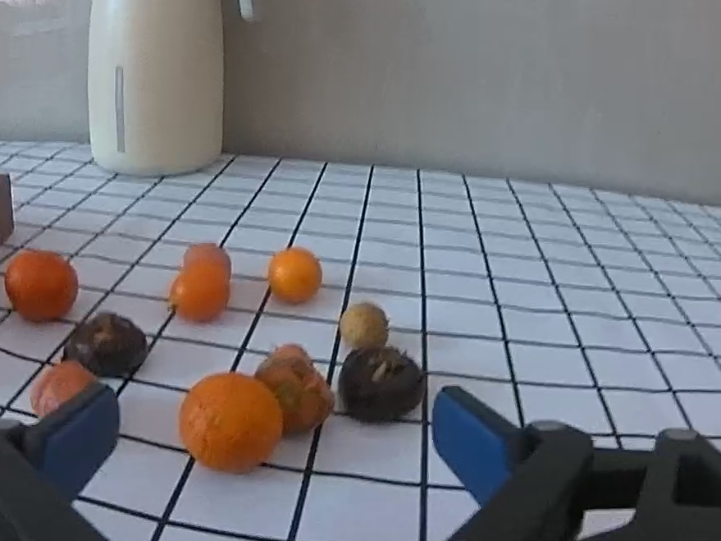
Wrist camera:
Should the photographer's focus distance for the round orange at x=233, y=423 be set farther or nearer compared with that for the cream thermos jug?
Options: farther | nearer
nearer
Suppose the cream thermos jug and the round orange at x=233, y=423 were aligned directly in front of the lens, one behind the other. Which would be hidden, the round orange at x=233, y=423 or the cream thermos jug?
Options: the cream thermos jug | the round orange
the cream thermos jug
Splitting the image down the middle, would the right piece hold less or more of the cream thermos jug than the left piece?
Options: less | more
less
